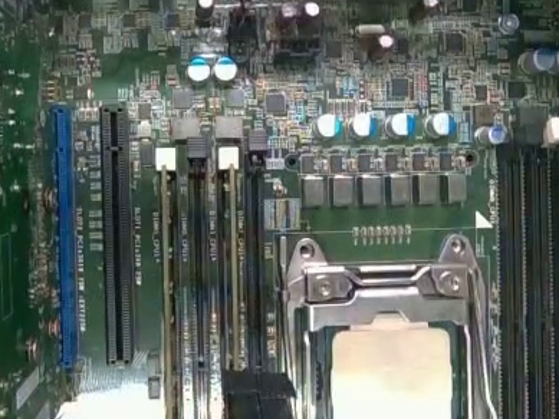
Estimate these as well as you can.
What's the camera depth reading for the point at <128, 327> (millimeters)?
~200 mm
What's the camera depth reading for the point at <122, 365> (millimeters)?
~202 mm
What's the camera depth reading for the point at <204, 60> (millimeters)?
~193 mm
